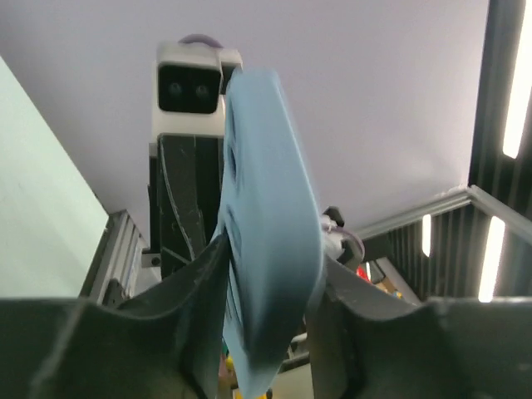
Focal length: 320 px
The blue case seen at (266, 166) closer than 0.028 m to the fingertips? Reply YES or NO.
NO.
